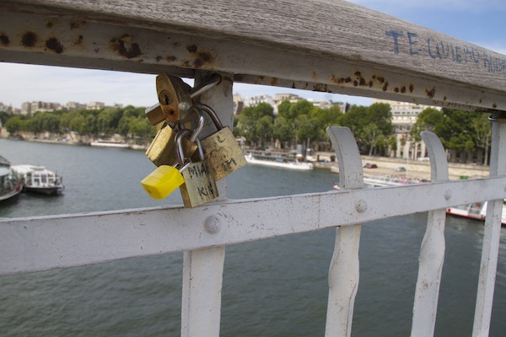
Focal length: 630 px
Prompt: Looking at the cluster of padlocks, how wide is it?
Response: Close to 3.2 inches.

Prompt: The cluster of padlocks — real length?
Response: close to 4.6 inches

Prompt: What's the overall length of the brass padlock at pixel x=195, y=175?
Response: That's around 2.7 inches.

